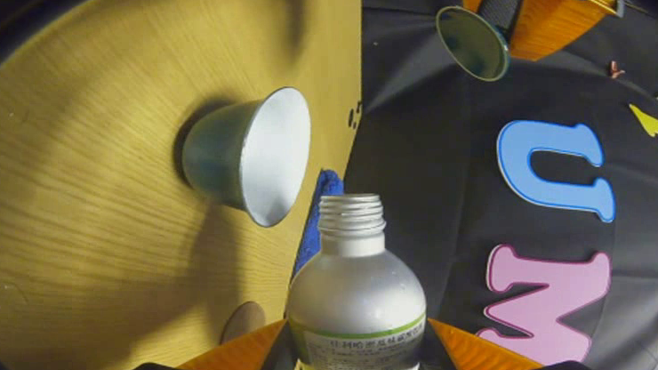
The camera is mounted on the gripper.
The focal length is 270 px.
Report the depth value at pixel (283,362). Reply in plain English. It's 98 mm away.
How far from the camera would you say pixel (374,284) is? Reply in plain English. 101 mm, roughly.
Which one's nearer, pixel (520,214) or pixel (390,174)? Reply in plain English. pixel (520,214)
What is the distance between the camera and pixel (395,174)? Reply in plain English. Around 570 mm.
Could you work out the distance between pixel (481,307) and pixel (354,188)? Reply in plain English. Straight line: 384 mm.
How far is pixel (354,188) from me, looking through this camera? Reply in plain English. Its depth is about 583 mm.
